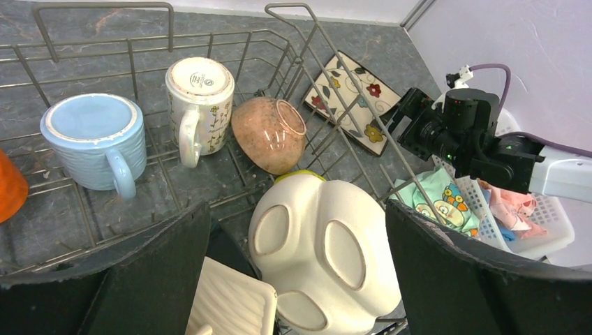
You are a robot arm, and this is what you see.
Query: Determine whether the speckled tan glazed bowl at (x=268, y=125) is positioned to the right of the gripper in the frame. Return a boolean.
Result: false
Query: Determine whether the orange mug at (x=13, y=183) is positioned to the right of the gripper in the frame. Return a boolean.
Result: false
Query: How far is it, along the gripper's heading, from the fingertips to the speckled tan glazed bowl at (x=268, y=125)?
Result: About 23.4 centimetres along the axis.
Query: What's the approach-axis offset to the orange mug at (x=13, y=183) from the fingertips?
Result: Roughly 11.7 centimetres.
